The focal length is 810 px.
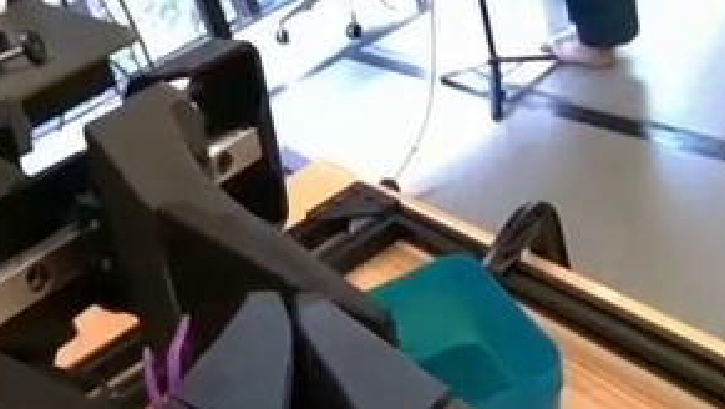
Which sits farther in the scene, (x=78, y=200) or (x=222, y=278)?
(x=78, y=200)

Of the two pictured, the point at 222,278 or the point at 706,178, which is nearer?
the point at 222,278

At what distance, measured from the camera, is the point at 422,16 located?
11.226 feet

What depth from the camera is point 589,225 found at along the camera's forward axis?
2.076 metres

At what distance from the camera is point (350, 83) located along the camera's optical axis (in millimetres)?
3134

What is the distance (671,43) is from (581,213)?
91.7 centimetres

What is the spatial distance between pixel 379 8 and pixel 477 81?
0.856m

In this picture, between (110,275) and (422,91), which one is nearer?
(110,275)

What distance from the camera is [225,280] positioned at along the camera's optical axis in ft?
0.477

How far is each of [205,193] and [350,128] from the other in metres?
2.669

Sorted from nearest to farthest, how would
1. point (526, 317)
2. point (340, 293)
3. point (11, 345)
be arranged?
1. point (340, 293)
2. point (11, 345)
3. point (526, 317)

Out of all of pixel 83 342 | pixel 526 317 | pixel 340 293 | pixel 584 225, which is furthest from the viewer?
pixel 584 225

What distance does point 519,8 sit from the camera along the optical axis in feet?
10.788

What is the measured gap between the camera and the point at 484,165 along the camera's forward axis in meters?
2.411

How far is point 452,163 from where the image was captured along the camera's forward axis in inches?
97.11

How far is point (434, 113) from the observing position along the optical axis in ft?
9.085

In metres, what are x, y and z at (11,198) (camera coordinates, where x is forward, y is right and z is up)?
(0.165, -0.076, 0.001)

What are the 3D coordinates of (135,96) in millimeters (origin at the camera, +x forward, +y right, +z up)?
(186, -54, 26)

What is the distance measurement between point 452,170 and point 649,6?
109.6 centimetres

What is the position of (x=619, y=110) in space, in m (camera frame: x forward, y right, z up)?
(2.487, 0.722, 0.271)

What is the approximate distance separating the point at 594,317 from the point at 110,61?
0.635 m

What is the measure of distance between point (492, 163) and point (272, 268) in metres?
2.309

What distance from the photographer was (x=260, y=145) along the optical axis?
0.716 ft
